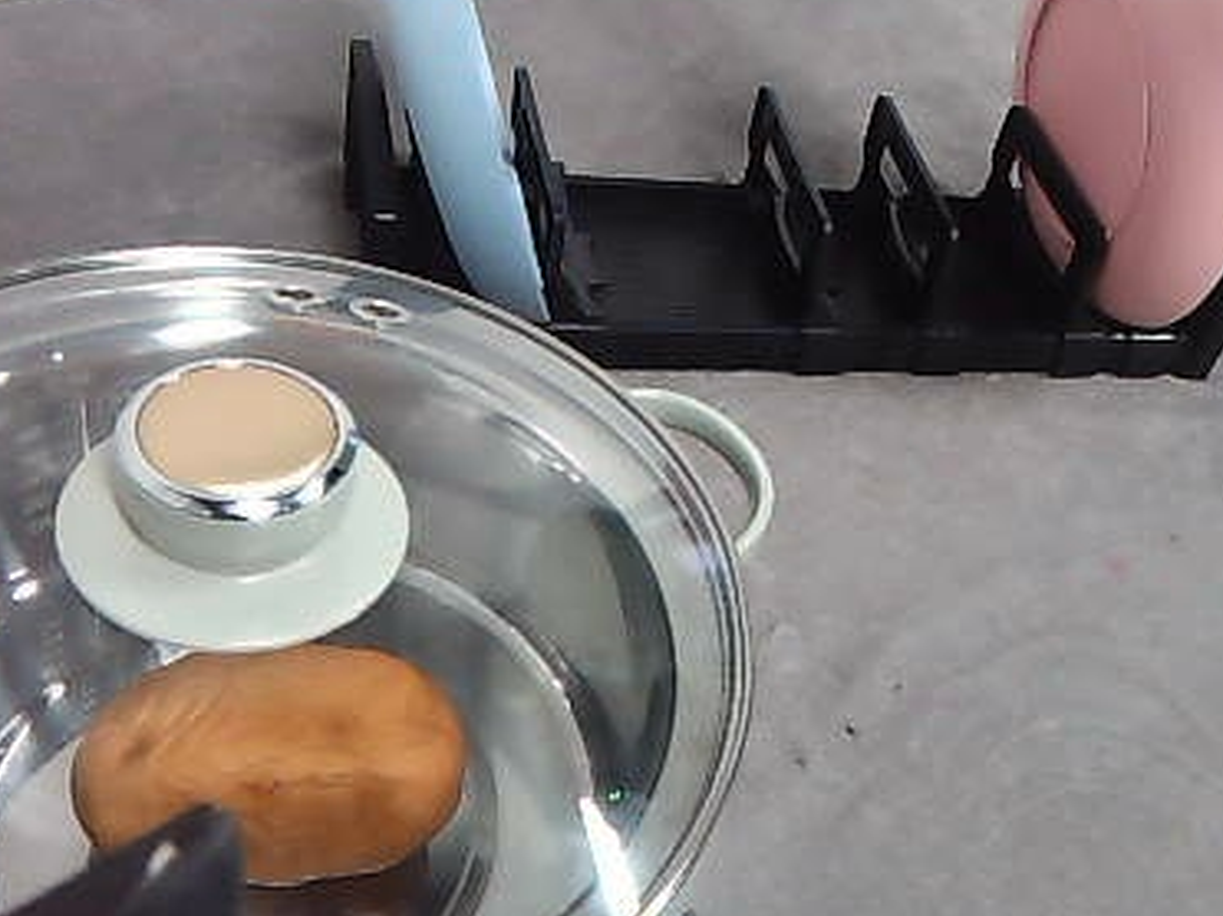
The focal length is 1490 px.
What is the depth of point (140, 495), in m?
0.298
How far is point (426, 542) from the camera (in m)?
0.462
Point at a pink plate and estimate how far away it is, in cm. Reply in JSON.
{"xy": [1138, 41], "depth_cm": 62.3}
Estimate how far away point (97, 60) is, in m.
0.710
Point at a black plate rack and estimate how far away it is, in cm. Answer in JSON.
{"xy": [759, 271], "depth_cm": 71.0}
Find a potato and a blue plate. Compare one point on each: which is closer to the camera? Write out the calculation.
Potato: pixel (334, 749), depth ≈ 37.1 cm
Blue plate: pixel (436, 64), depth ≈ 51.2 cm
Depths: 37.1 < 51.2
Answer: potato
